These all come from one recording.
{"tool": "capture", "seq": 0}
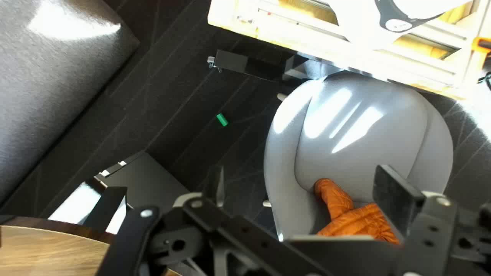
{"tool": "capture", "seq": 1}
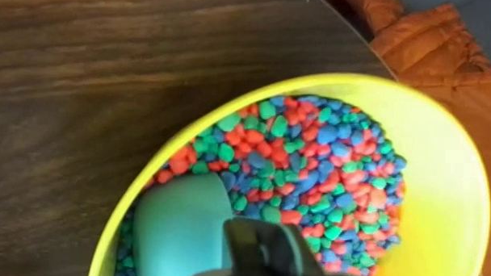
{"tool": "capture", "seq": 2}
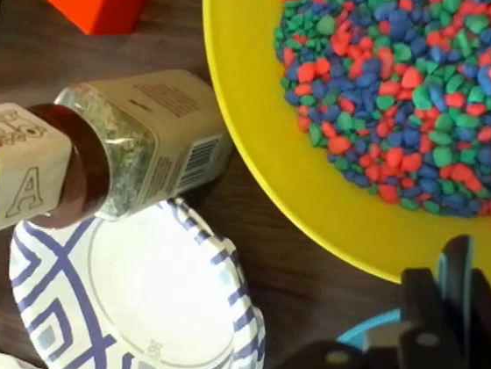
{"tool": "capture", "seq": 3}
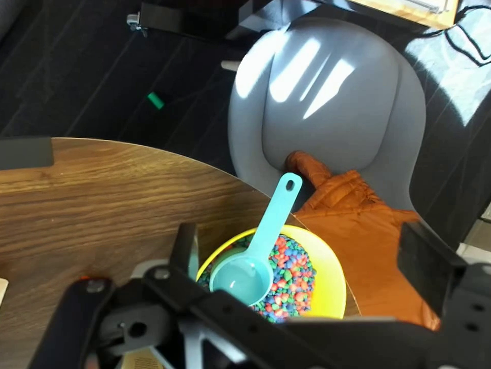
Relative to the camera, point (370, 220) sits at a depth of 37.2 inches.
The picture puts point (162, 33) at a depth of 51.5 inches.
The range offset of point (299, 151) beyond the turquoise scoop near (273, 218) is 32.9 inches.
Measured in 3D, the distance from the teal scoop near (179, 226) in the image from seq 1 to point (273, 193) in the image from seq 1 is 2.0 inches.
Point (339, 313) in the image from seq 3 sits 16.3 inches from the camera.
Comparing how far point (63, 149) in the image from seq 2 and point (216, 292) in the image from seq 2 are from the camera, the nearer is point (63, 149) in the image from seq 2.
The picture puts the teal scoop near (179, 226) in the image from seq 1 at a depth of 9.1 inches.
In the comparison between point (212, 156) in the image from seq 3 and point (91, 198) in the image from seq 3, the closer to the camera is point (91, 198) in the image from seq 3.
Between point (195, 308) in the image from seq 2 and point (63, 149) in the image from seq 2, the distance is 6.4 inches.
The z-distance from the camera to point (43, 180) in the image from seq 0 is 50.6 inches.
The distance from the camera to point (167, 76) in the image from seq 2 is 11.9 inches.
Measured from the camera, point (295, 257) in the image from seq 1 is 5.7 inches away.
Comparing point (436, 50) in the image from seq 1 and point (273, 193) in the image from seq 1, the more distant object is point (436, 50) in the image from seq 1.
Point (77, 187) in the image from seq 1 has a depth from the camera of 10.5 inches.
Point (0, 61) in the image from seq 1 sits 9.3 inches from the camera.
